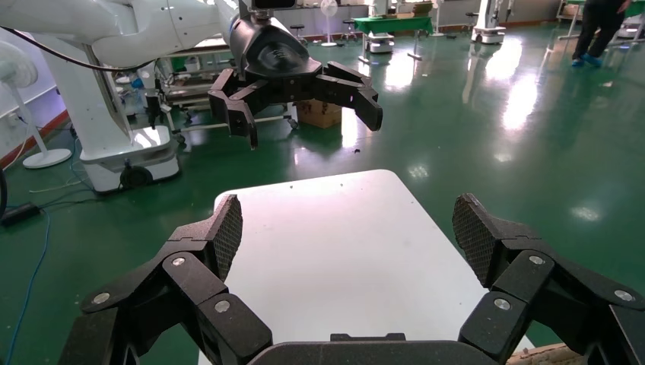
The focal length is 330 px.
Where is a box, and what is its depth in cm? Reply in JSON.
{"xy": [321, 114], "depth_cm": 293.4}
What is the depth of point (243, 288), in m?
0.69
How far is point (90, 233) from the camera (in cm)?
184.3
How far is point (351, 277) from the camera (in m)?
0.71
